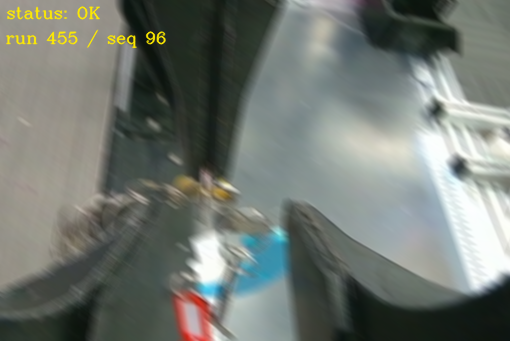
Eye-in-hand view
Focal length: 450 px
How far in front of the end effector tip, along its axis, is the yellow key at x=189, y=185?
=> About 1.9 centimetres, forward only.
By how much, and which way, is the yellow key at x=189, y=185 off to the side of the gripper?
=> 1.5 centimetres to the left, roughly.
